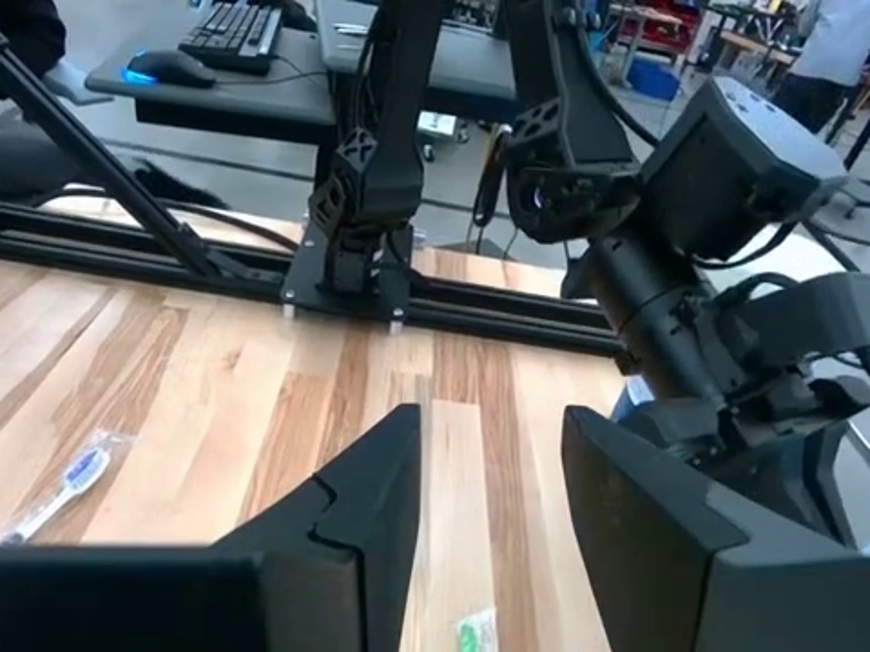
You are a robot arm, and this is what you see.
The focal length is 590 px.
In the wrist camera view, aligning the jaws with the toothbrush located at 87,469 takes a move of 239 millimetres to the left and 165 millimetres down.
The along-axis distance from the fingertips to the toothbrush located at 87,469 works out to 227 millimetres.
